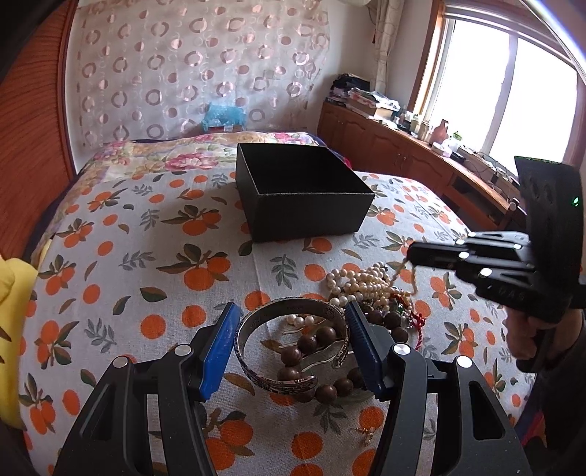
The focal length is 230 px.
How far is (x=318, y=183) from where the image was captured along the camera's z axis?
1.024ft

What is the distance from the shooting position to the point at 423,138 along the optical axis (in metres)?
1.367

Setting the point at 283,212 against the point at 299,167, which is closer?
the point at 283,212

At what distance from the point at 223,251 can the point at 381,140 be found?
5.526ft

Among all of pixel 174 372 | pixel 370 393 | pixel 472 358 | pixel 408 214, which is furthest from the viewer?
pixel 408 214

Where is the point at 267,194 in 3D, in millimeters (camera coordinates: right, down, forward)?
(-21, -45, 183)

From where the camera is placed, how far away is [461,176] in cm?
99.0

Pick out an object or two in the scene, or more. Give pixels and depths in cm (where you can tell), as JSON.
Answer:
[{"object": "yellow cloth", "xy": [13, 330]}, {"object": "wooden cabinet", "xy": [403, 147], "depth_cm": 131.2}, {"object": "small gold earring", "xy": [366, 432], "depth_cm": 11.3}, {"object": "silver cuff bangle", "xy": [289, 344]}, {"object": "open black box", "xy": [304, 194], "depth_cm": 19.5}]

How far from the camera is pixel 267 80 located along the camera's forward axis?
160.0 centimetres

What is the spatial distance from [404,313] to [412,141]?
1488 mm

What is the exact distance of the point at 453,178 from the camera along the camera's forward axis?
1041 mm

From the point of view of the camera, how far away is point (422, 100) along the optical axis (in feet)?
4.723

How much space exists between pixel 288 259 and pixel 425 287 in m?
0.160

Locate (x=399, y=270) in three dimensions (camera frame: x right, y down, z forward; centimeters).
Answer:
(12.1, 2.4, 23.4)

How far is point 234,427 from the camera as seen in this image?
106mm

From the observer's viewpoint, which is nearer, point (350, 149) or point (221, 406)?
point (221, 406)

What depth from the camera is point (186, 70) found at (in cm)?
125.3

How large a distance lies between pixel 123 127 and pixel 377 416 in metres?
2.261
